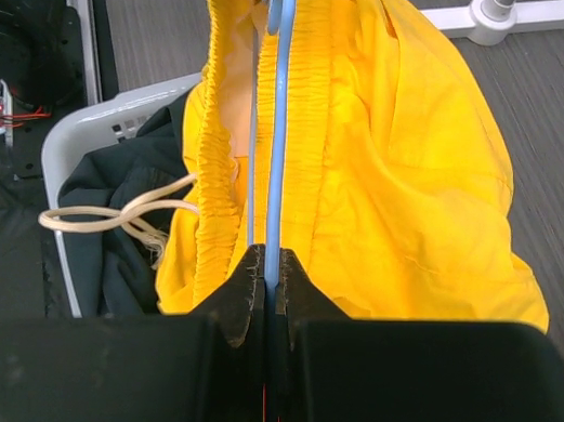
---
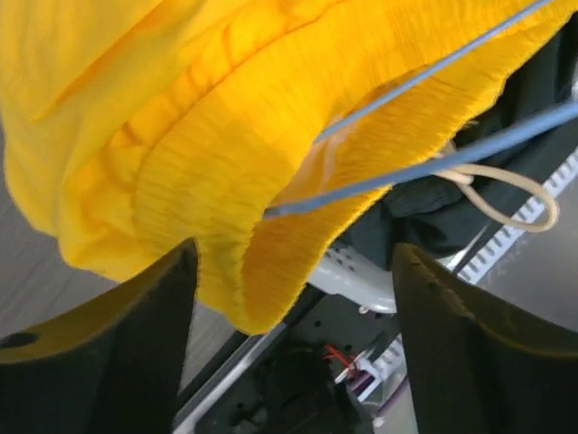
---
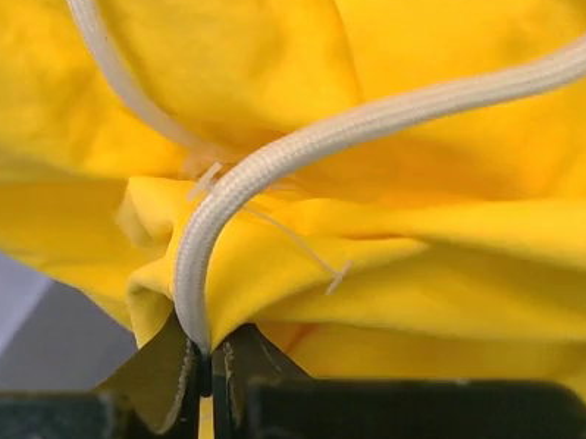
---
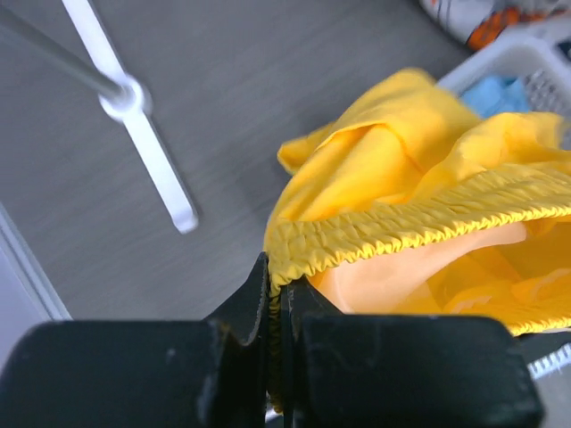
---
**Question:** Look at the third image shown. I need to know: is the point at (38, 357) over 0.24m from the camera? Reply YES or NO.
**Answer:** YES.

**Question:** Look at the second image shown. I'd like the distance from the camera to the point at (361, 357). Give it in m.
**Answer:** Somewhere near 0.453m.

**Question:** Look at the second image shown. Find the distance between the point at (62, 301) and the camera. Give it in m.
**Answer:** Approximately 0.387m.

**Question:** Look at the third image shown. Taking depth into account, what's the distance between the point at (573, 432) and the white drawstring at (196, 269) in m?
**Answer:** Roughly 0.077m in a straight line.

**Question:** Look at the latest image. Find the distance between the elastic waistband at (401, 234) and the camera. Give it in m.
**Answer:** It's about 0.136m away.

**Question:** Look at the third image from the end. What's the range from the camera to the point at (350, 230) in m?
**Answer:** It's about 0.307m away.

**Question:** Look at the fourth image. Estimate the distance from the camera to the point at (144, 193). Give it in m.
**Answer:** About 0.475m.

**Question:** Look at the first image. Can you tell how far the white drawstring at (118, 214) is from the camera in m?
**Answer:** Roughly 0.270m from the viewpoint.

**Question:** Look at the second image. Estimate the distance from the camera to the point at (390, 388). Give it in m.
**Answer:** 0.477m, roughly.

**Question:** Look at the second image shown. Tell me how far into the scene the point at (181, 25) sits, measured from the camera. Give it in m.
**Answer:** It's 0.158m away.

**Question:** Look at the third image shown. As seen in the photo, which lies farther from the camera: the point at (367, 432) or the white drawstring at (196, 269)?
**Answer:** The white drawstring at (196, 269) is further away.

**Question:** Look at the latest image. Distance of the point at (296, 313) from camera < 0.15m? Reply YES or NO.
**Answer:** YES.

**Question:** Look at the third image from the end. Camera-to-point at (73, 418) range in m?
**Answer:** Its depth is about 0.070m.

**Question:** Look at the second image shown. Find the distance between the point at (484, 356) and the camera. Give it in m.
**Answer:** I'd say 0.077m.

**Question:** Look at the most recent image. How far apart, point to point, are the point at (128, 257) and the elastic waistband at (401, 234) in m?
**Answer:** They're about 0.437m apart.

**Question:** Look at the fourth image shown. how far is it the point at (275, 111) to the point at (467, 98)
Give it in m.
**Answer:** I'd say 0.228m.

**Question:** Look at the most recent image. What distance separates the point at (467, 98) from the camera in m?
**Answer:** 0.376m.

